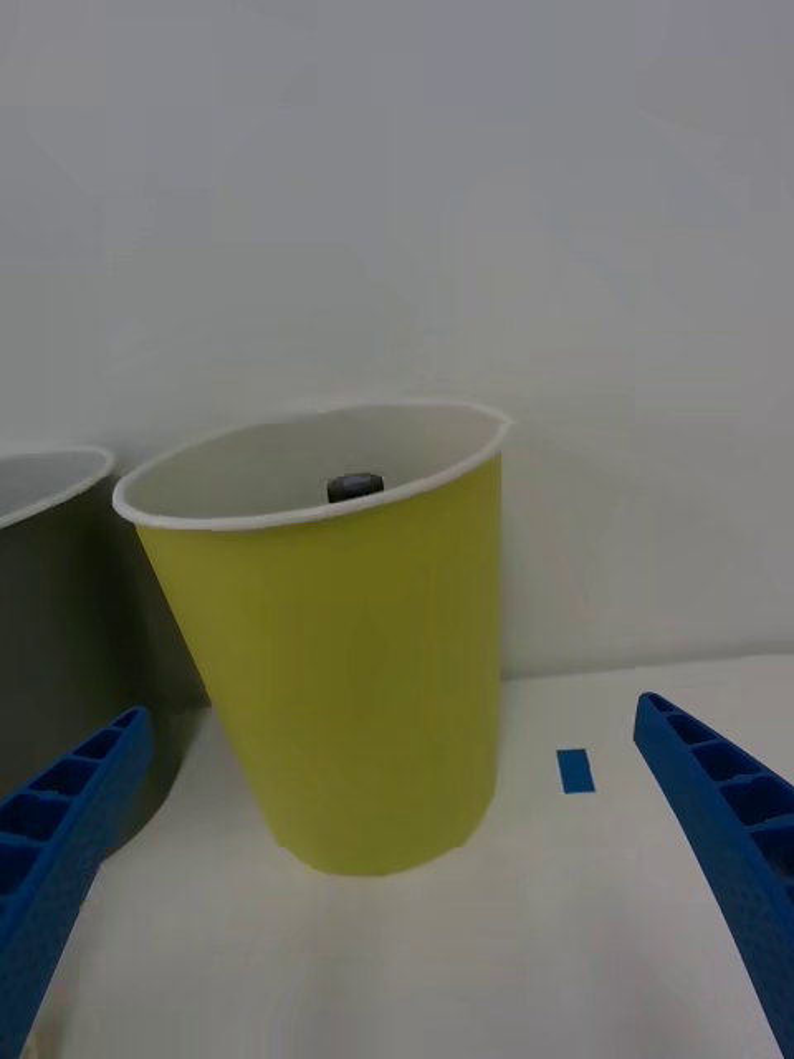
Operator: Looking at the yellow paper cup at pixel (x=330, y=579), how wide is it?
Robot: About 16.5 centimetres, judging by the image.
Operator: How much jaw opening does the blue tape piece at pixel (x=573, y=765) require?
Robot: My estimate is 2.1 centimetres.
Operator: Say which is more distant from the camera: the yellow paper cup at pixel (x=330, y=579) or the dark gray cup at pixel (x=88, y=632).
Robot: The dark gray cup is farther.
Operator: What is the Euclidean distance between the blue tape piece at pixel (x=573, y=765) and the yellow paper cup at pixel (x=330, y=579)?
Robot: Around 24.3 centimetres.
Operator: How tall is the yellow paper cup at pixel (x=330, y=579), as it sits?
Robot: It's 22.7 centimetres tall.
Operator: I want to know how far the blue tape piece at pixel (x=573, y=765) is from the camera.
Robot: It's roughly 41.7 centimetres from the lens.
